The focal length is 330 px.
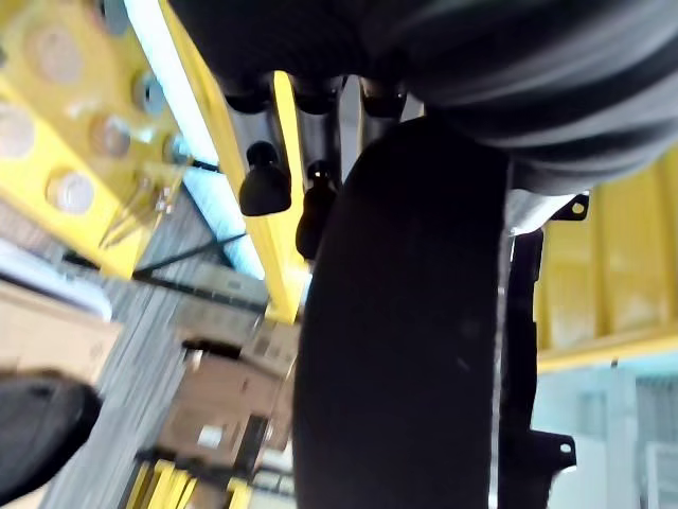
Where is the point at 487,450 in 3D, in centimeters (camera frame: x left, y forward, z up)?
(-2.3, 5.4, -2.9)

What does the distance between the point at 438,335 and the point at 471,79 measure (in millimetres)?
41

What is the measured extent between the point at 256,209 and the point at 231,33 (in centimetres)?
5.6

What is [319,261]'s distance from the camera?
0.074 meters

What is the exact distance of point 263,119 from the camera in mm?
101

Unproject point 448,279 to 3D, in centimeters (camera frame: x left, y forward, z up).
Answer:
(-1.9, 6.0, -0.1)

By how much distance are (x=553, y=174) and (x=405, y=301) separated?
3.8 cm

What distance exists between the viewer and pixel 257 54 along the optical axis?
73mm

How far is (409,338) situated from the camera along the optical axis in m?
0.060

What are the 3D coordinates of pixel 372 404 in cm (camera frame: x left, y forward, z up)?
(-0.5, 6.2, -2.4)

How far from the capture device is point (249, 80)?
0.280 ft

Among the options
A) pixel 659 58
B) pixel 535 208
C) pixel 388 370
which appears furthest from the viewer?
pixel 535 208

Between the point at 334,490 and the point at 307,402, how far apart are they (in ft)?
0.057

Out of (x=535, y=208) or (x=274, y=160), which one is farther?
(x=274, y=160)

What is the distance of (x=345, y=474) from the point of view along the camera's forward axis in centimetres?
6.4

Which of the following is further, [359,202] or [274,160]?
[274,160]

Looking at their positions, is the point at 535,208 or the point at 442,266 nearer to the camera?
the point at 442,266

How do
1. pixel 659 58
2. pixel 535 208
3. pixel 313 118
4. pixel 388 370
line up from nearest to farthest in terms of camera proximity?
pixel 659 58
pixel 388 370
pixel 535 208
pixel 313 118

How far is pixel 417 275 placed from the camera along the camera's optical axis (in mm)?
62

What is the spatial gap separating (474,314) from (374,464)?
0.108 feet

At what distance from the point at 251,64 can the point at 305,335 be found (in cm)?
6.4

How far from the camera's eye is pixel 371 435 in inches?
2.41

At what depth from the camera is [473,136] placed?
0.061m
